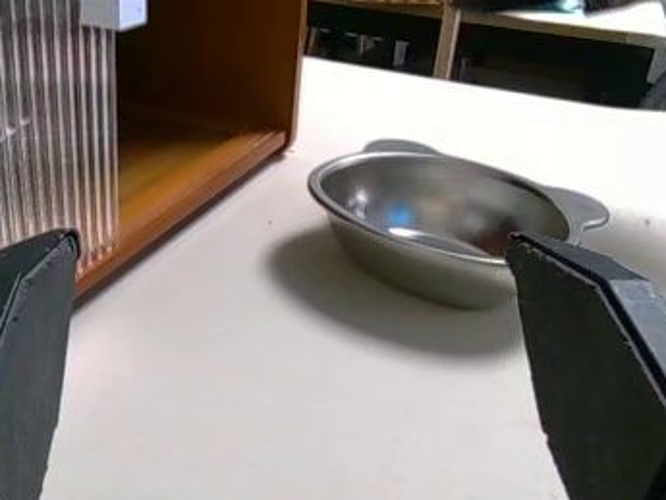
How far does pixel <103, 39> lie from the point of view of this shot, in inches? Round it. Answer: 13
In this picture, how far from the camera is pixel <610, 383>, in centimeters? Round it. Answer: 9
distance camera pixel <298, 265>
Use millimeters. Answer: 391
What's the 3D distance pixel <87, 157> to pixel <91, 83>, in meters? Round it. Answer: 0.03
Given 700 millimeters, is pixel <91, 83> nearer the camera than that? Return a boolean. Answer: True
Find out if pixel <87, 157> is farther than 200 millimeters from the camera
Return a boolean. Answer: True
